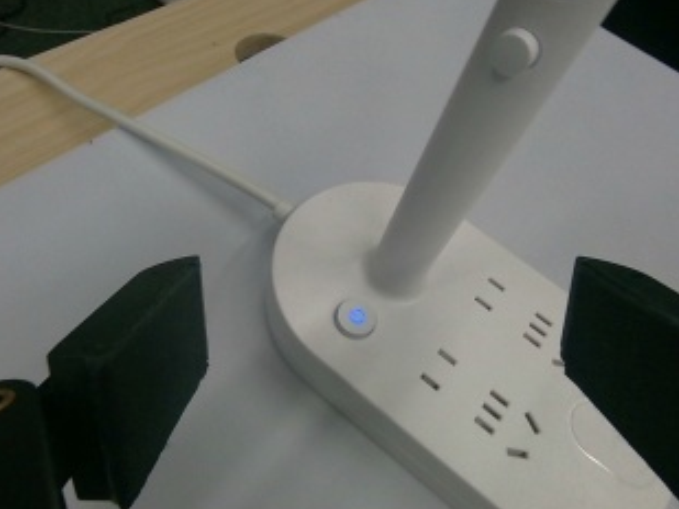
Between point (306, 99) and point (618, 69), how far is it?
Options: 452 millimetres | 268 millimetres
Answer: 268 millimetres
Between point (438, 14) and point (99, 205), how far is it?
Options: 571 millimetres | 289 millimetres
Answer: 289 millimetres
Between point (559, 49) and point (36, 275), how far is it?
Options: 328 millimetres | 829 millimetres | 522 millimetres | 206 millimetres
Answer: 206 millimetres
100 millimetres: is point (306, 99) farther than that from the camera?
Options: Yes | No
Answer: Yes
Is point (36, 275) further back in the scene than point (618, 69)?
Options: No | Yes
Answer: No
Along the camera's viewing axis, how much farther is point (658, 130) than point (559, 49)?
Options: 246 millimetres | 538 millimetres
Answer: 246 millimetres
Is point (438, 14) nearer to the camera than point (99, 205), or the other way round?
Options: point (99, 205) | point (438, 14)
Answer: point (99, 205)
